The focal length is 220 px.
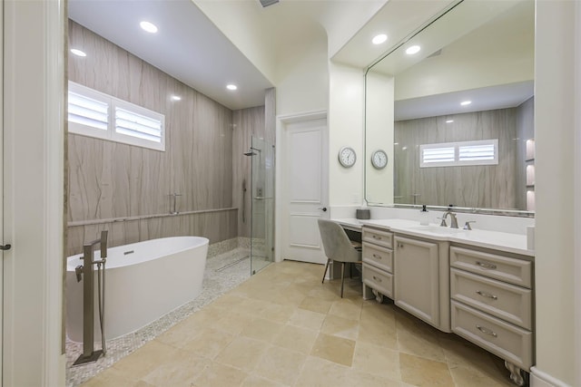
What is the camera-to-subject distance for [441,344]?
5.41 feet

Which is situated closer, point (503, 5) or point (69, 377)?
point (69, 377)

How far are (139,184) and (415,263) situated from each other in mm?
3228

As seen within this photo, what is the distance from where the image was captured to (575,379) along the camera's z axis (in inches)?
41.3

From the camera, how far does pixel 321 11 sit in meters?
2.88

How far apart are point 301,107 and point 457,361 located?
3.34m

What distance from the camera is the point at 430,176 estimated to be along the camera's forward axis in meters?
2.31

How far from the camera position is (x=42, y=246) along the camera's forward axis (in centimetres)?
102

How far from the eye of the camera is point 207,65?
2.90m

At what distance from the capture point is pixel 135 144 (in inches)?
109

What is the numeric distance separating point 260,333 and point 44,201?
1614 mm

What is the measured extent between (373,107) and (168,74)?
2.96m

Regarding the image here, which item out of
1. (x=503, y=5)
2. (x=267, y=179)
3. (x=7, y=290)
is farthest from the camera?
(x=267, y=179)

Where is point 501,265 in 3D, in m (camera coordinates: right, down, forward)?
(1.25, 0.43, 1.29)

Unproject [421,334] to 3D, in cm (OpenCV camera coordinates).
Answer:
(107, 115, 177)

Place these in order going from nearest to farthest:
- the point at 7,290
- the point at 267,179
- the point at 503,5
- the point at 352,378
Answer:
the point at 7,290 → the point at 352,378 → the point at 503,5 → the point at 267,179

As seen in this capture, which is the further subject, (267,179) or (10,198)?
(267,179)

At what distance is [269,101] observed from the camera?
3.64 metres

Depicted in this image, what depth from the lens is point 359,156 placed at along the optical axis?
308cm

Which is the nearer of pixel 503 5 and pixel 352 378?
pixel 352 378

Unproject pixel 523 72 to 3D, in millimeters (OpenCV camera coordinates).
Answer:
(1781, -930, 1663)

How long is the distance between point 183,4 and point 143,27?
24.7 inches

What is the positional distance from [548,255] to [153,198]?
3.75 meters
